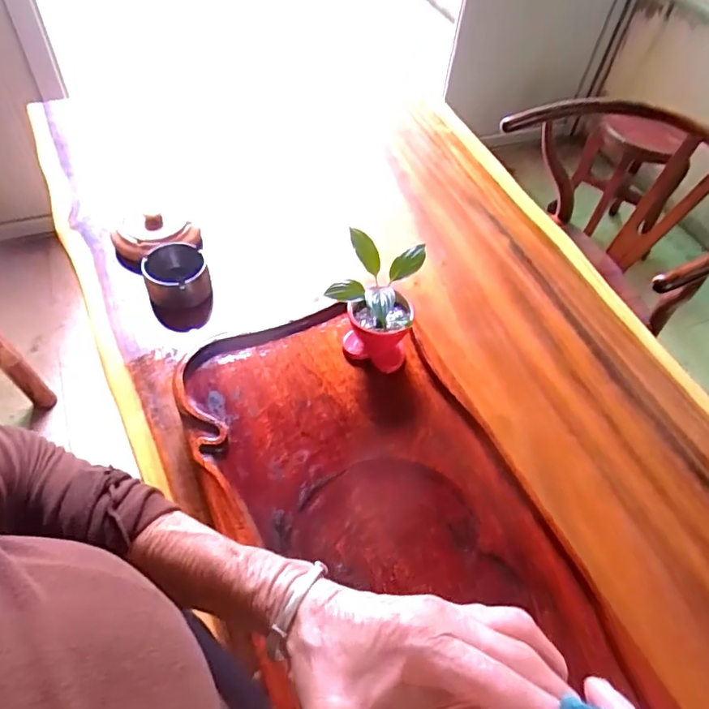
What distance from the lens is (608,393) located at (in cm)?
75.7

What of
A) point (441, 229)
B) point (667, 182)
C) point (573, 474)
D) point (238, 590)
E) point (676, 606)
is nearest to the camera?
point (238, 590)

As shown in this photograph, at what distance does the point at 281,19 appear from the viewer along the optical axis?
0.701m

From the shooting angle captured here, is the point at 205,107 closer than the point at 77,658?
No

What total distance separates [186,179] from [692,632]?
4.194ft

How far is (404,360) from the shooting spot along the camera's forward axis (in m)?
0.648

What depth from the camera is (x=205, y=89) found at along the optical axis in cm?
99.1

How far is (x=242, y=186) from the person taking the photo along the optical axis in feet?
4.137

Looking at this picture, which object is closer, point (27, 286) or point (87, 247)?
point (87, 247)

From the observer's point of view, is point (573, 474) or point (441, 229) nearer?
point (573, 474)

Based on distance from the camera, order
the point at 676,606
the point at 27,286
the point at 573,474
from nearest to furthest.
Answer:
the point at 676,606 < the point at 573,474 < the point at 27,286

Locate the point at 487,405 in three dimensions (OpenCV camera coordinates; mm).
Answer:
(176, 67, 720)

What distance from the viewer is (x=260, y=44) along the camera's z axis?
0.775m

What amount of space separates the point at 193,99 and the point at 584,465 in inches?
37.09

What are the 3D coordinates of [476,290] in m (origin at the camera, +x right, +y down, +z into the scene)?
(0.189, -0.100, 0.839)

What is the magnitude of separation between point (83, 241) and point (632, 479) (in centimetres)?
82.2

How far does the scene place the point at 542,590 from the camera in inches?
19.51

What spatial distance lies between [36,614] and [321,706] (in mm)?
136

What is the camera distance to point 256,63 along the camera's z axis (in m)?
0.838

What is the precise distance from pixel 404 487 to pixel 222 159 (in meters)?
0.933

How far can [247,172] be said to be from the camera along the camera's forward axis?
1.215 metres

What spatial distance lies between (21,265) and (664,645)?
72.90 inches

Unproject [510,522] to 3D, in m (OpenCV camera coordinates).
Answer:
(0.155, 0.167, 0.539)
